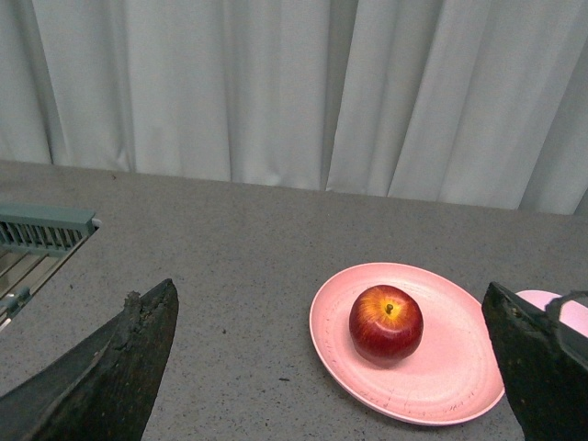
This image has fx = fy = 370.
Of the right or left border of the picture, which does the apple sit nearer to?
Answer:
Right.
Which edge of the image, left or right, is the gripper closer to than the apple is?
Answer:
Left.
